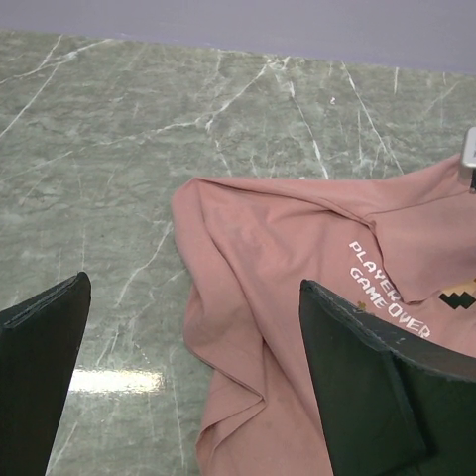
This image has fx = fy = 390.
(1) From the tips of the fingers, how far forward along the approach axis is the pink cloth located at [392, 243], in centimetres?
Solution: That'd be 20.3 cm.
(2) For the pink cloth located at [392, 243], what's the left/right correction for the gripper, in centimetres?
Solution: Estimate: 21.5 cm right.
